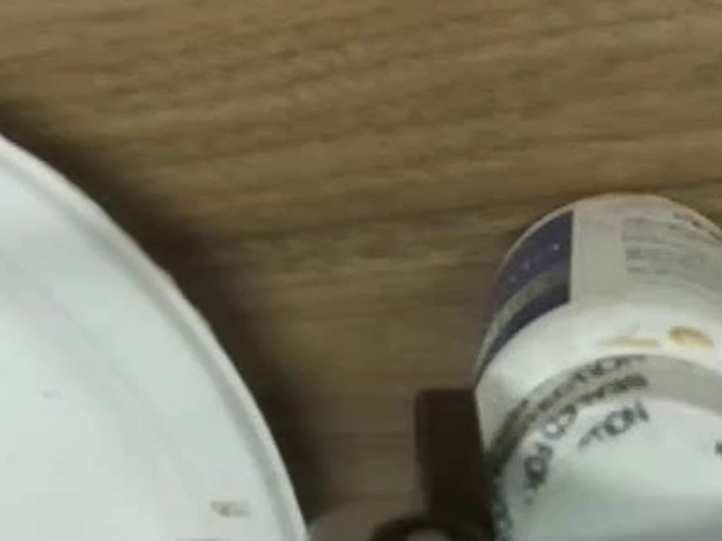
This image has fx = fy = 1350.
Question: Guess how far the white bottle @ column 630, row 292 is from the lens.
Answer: roughly 17.7 centimetres

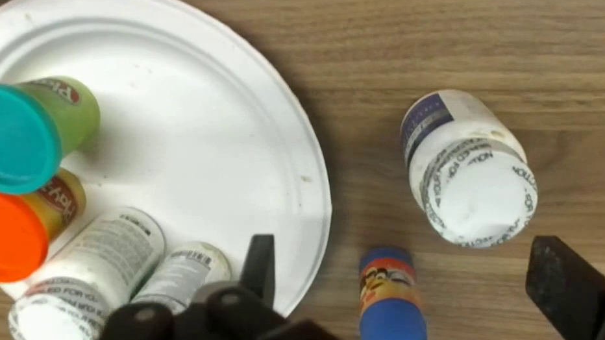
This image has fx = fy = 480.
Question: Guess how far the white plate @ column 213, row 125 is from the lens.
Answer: roughly 25.9 centimetres

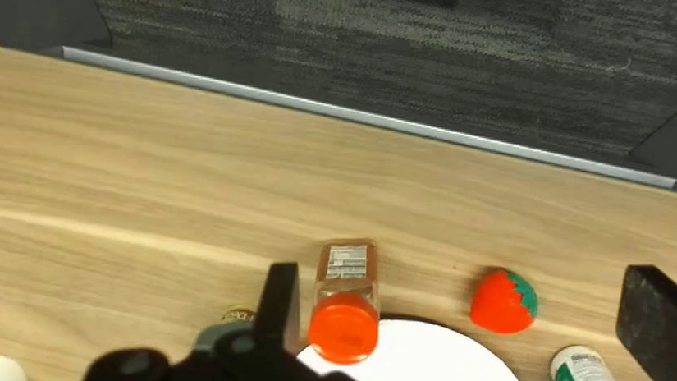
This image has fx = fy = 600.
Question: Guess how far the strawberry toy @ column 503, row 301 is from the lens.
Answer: roughly 42.8 centimetres

